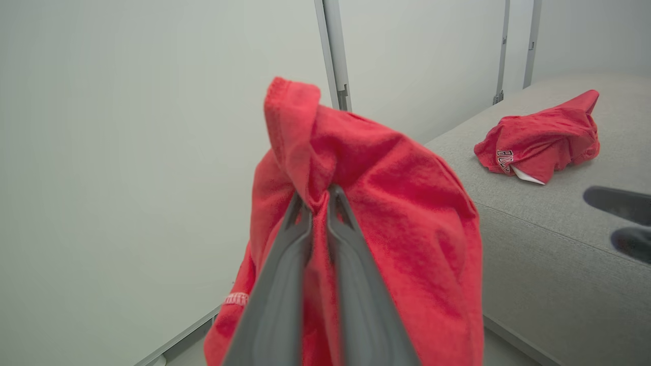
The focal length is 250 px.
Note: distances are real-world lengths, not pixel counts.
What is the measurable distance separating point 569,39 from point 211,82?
1.44 metres

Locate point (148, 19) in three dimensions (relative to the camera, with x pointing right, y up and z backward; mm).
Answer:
(-313, 275, -423)

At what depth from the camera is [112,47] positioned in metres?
0.40

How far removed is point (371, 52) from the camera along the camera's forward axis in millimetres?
758

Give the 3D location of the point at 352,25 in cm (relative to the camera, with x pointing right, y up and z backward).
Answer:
(7.5, 41.9, -69.1)

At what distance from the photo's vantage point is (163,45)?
44.7cm

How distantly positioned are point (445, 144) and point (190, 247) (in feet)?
2.13

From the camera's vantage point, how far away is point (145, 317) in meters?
0.55

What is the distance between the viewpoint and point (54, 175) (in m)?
0.40

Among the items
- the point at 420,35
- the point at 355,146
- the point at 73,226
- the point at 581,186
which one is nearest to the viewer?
the point at 355,146

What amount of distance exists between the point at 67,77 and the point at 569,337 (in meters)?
0.86

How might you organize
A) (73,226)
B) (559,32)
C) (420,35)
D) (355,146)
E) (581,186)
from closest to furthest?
(355,146), (581,186), (73,226), (420,35), (559,32)

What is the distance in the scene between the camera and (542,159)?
386 millimetres

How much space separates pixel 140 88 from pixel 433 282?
0.56 meters

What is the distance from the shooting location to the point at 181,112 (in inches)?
19.47

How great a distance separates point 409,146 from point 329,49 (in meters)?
0.66

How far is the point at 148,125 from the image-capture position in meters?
0.47

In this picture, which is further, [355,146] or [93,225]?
[93,225]

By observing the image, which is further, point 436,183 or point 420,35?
point 420,35

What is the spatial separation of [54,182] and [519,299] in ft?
2.60

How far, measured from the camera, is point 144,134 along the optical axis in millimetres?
465

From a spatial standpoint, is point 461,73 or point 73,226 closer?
point 73,226

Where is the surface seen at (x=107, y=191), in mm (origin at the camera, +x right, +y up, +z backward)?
(-407, -31, -448)
